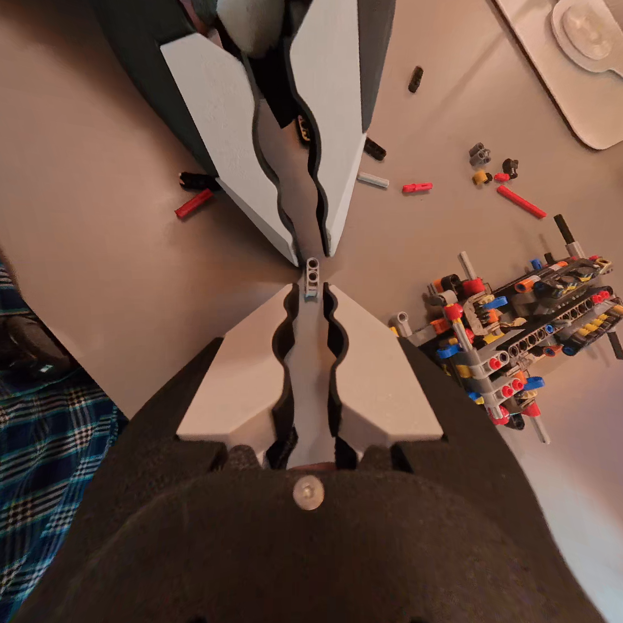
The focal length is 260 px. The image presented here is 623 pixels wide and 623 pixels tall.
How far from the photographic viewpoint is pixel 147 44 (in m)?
0.08

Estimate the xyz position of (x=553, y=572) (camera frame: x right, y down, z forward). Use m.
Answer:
(0.040, 0.043, 0.043)

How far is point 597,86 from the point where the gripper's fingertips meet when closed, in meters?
0.38

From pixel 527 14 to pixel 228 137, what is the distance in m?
0.37

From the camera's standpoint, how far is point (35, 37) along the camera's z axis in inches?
5.77

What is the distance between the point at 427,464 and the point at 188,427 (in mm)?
57

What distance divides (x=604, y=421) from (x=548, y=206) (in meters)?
0.18

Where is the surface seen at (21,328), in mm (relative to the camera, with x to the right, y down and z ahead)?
(-126, 7, 114)

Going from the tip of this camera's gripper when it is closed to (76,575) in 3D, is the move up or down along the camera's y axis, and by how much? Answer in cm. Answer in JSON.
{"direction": "down", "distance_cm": 5.8}

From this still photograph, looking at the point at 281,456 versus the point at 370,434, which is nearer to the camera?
the point at 370,434

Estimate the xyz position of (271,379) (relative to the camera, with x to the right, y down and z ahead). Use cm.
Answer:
(-1.2, 2.0, 7.8)

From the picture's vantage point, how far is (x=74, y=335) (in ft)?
0.42

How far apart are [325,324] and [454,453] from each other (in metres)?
0.10

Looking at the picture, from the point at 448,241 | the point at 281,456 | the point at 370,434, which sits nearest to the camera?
the point at 370,434

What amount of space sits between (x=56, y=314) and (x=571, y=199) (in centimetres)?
38.5

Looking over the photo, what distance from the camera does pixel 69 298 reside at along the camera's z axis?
0.426 ft

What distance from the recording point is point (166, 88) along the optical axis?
0.09m

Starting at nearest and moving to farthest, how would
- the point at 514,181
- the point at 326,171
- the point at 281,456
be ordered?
1. the point at 326,171
2. the point at 281,456
3. the point at 514,181

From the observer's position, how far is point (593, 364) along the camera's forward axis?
204 millimetres

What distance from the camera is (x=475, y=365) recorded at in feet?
0.46

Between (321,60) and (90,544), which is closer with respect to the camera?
(90,544)

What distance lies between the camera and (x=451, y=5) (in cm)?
24.0

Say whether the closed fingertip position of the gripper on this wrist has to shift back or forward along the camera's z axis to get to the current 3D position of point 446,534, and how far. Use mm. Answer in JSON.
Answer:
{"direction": "back", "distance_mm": 108}

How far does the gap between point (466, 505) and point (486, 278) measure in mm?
189

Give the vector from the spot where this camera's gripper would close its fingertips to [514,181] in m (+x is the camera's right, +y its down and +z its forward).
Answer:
(0.170, -0.094, 0.067)

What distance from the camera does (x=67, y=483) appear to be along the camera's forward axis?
116mm

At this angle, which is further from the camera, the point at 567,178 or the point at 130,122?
the point at 567,178
